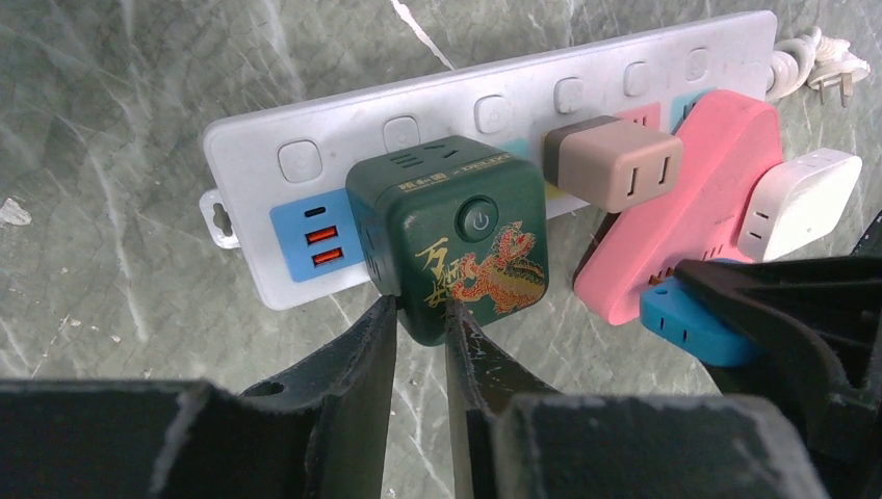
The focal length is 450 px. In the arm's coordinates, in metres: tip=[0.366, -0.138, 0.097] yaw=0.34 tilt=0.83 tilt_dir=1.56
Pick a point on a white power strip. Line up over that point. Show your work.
White power strip: pixel (283, 151)
Where the gripper would land: (421, 304)
Error right in the picture: about -0.041 m
Error up in the picture: about 0.052 m
Picture right, in the arm's axes = (cos(yaw), sin(yaw)) = (cos(0.34), sin(0.34)) = (0.943, 0.333)
Picture up, in the arm's axes = (-sin(yaw), cos(yaw)) = (-0.333, 0.943)
Move = error right * picture right + error up * picture up = -0.041 * (0.943, 0.333) + 0.052 * (-0.333, 0.943) = (-0.056, 0.035) m
Target = tip + move = (0.366, -0.138) + (-0.056, 0.035) = (0.310, -0.103) m
Length of the move = sqrt((-0.056)^2 + 0.035^2) = 0.066 m
Already lined up (within 0.02 m)? 0.066 >= 0.02, so no
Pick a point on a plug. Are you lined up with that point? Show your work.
Plug: pixel (611, 160)
Where the gripper would land: (421, 304)
Error right in the picture: about 0.079 m
Error up in the picture: about 0.050 m
Picture right, in the arm's axes = (cos(yaw), sin(yaw)) = (cos(0.34), sin(0.34)) = (0.943, 0.333)
Picture up, in the arm's axes = (-sin(yaw), cos(yaw)) = (-0.333, 0.943)
Move = error right * picture right + error up * picture up = 0.079 * (0.943, 0.333) + 0.050 * (-0.333, 0.943) = (0.058, 0.073) m
Target = tip + move = (0.366, -0.138) + (0.058, 0.073) = (0.424, -0.065) m
Length of the move = sqrt(0.058^2 + 0.073^2) = 0.093 m
Lined up (within 0.02 m)? 0.093 >= 0.02, so no
